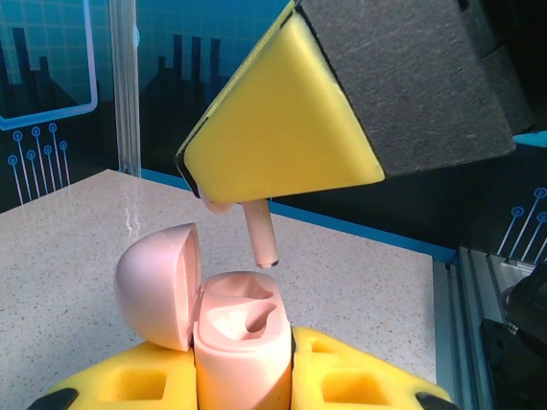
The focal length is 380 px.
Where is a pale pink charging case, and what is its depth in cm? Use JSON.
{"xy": [234, 317], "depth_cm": 8.0}
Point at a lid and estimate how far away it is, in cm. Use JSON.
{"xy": [157, 277], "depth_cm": 7.1}
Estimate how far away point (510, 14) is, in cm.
8.3
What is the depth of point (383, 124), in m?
0.071
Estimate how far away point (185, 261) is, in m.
0.080
